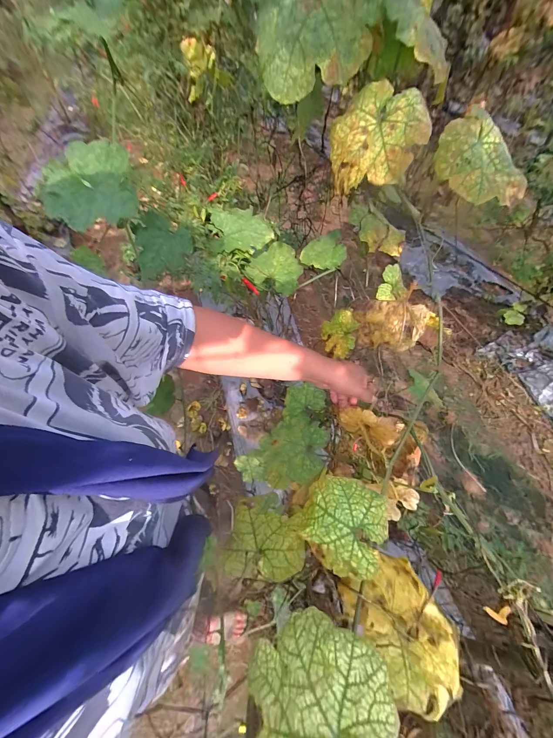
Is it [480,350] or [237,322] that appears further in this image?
[480,350]

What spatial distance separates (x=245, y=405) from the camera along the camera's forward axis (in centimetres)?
134.0

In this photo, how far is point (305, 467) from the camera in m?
0.541

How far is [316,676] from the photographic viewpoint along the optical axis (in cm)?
20.7

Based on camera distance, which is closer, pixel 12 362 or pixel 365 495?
pixel 12 362

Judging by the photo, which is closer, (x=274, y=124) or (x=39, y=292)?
(x=39, y=292)

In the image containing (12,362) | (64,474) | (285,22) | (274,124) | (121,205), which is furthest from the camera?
(274,124)

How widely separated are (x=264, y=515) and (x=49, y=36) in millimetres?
959

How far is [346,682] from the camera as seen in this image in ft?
0.648

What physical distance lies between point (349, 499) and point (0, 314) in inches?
12.25

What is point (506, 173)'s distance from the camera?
307 mm

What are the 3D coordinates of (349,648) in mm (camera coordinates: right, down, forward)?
(51, 197, 206)

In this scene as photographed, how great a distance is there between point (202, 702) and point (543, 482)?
1.561m

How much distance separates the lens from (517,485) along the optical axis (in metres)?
1.290

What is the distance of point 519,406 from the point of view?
1503 millimetres

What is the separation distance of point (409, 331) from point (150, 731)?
1.382 meters

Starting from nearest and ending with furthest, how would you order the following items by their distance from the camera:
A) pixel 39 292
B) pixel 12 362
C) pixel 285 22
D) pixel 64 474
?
pixel 64 474, pixel 12 362, pixel 39 292, pixel 285 22

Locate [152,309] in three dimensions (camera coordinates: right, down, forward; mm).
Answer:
(-135, -65, 319)

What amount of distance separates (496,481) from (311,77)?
5.258 ft

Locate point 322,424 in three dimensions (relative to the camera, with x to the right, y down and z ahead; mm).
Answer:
(89, 107, 570)

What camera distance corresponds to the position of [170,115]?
4.163 feet

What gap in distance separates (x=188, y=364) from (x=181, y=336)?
0.049 meters

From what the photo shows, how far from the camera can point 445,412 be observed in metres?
1.537
